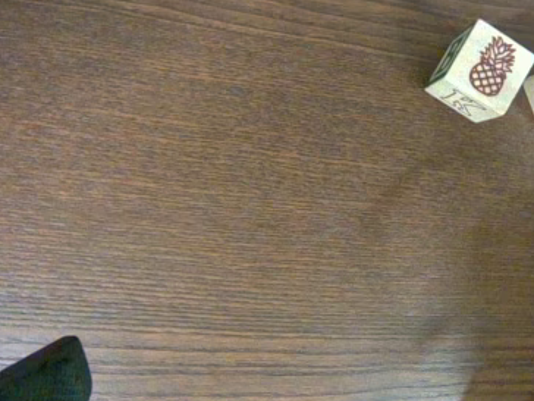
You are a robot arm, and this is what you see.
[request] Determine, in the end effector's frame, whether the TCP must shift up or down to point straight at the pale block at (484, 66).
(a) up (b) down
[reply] a
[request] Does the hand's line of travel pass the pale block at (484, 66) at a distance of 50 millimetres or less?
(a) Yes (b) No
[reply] b
